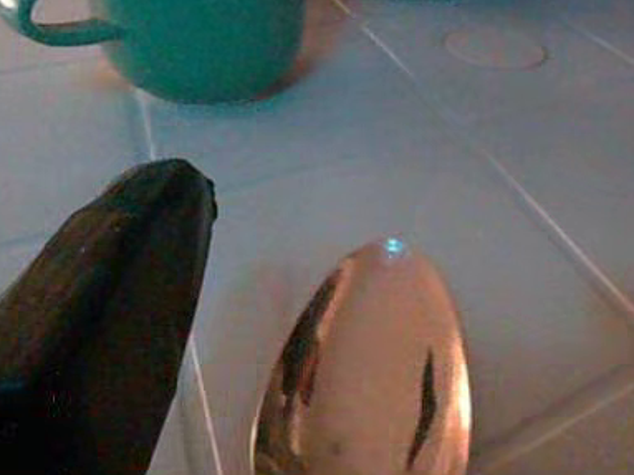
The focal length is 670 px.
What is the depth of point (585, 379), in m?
0.144
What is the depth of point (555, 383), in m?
0.142
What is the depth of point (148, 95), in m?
0.244
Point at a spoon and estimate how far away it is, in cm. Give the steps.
Pixel: (363, 394)
Endpoints: (270, 375), (471, 439)
Size in the image = √((471 - 270)² + (439 - 375)²) = 211 px
Physical size ≈ 3.9 cm
Distance from the camera = focal length · physical size / size in the image = 670 · 3.9 / 211 = 12.4 cm
